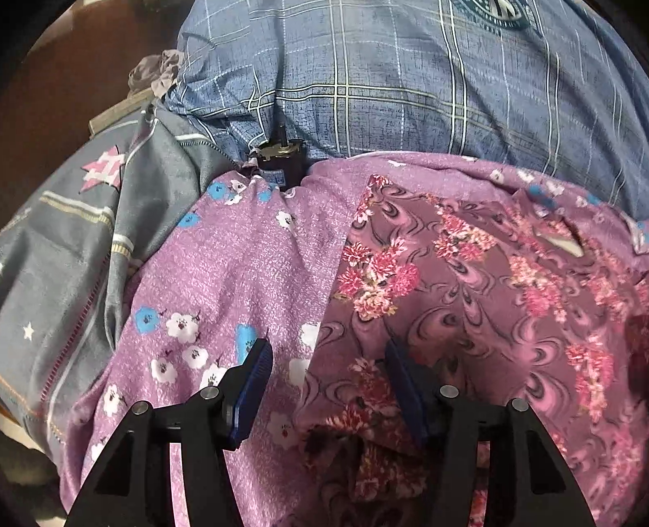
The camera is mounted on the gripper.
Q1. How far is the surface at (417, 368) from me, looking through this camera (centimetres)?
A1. 9.0 cm

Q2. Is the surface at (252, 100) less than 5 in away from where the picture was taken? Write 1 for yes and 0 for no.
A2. 0

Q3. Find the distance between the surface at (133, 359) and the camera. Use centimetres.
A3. 12.1 cm

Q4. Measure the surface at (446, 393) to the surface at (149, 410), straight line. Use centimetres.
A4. 9.9 cm

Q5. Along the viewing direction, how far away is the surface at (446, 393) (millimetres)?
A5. 71 mm

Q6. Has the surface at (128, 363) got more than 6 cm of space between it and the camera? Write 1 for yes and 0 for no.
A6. 1

